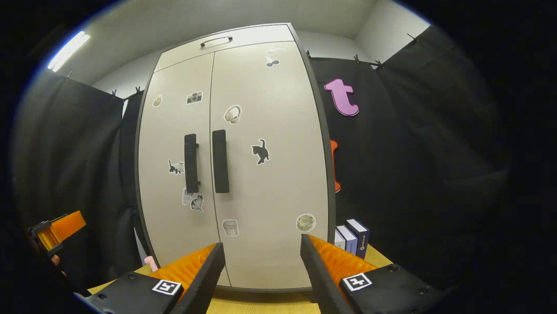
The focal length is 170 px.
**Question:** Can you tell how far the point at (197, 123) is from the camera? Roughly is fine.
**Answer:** 36 cm

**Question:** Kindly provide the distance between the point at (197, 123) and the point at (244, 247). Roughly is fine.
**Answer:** 35 cm

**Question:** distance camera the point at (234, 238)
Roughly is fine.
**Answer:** 33 cm

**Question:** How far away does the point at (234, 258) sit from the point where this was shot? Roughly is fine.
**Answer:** 32 cm

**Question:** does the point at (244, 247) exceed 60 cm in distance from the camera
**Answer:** no

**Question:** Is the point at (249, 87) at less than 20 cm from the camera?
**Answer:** no

